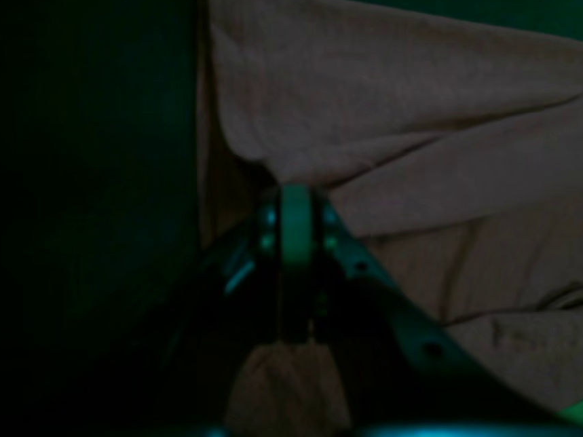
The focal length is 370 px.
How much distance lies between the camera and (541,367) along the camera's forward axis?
0.25m

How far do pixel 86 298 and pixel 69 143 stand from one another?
69 mm

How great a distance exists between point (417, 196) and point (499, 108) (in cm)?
9.2

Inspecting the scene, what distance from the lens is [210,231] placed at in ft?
0.59

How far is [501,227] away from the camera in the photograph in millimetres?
248

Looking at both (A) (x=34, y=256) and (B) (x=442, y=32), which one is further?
(B) (x=442, y=32)

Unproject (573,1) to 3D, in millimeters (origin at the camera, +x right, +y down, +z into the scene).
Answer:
(206, -158, 270)

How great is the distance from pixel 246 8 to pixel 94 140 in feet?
0.32

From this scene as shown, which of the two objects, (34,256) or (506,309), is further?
(506,309)

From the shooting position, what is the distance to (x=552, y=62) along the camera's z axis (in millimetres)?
266

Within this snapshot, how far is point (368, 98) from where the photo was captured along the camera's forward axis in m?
0.21

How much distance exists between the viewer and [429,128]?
0.23 m

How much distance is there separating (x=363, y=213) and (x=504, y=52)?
155mm

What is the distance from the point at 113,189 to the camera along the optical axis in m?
0.17

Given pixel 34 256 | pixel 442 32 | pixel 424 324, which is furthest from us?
pixel 442 32

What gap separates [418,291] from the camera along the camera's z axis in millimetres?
226

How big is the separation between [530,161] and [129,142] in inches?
10.03

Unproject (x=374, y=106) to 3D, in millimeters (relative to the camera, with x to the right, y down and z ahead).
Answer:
(48, -64, 214)

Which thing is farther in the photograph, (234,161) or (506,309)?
(506,309)

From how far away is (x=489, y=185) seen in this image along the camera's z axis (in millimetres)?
244

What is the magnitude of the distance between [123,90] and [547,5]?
0.29 metres

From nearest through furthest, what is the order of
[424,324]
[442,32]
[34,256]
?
1. [424,324]
2. [34,256]
3. [442,32]

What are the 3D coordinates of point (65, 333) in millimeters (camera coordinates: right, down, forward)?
(-99, 50, 159)
